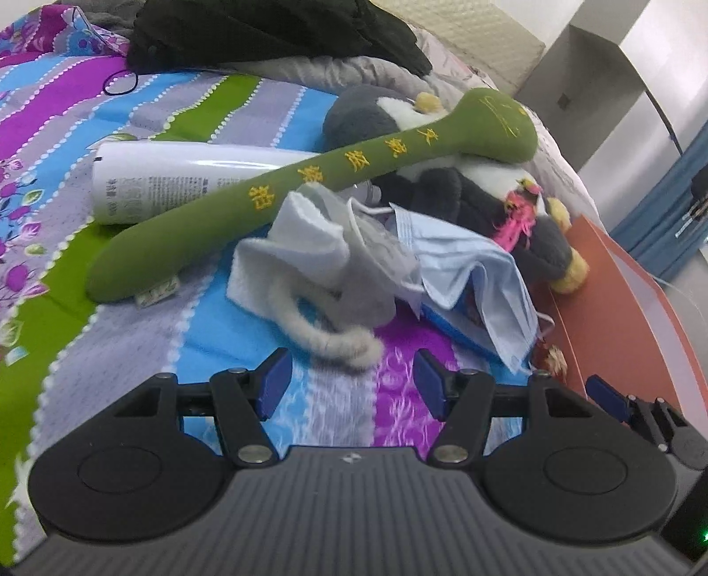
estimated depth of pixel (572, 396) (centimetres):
7.6
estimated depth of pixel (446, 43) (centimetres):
139.5
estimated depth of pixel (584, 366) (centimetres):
26.3
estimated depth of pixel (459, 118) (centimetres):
27.3
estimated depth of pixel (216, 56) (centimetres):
35.1
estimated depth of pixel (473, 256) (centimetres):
22.4
